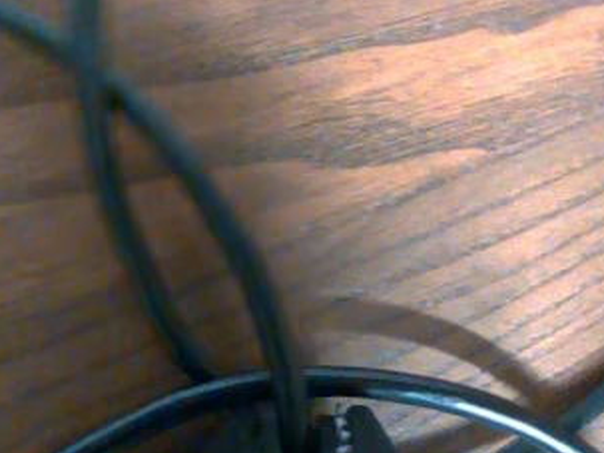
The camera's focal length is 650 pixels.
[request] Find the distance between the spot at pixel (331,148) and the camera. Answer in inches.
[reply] 4.4 inches.
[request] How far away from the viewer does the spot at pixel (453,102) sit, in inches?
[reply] 4.7 inches.
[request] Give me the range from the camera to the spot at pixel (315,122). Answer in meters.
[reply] 0.112 meters.
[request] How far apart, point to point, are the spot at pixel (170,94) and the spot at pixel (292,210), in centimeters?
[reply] 2.8 centimeters.
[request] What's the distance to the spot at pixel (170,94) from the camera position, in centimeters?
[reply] 10.6 centimeters.
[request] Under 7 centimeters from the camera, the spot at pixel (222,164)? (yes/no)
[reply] No.
